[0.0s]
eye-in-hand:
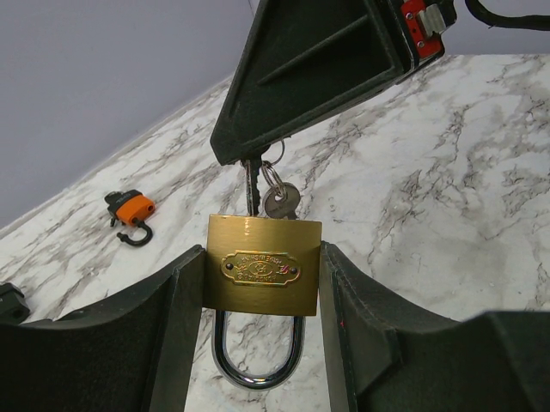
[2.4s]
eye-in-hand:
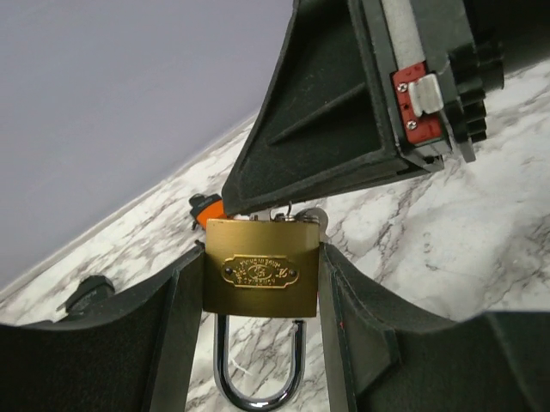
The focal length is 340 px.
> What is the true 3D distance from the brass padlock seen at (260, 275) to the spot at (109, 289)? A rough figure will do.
About 14in, straight-line.
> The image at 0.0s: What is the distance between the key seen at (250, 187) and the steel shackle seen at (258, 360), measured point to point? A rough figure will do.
Roughly 7in in a straight line.
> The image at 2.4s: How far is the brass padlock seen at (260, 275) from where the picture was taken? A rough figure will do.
The camera is 5in from the brass padlock seen at (260, 275).
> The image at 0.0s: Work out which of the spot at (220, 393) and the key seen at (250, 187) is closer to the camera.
I'd say the key seen at (250, 187).
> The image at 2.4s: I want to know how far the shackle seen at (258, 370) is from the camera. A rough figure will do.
Estimated at 11in.
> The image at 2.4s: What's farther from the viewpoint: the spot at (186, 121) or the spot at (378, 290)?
the spot at (186, 121)
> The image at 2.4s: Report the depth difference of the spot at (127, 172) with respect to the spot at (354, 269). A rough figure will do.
Approximately 19in.
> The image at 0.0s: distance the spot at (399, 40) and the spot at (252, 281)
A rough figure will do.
I get 4in.
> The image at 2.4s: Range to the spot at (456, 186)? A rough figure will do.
Depth: 13in.
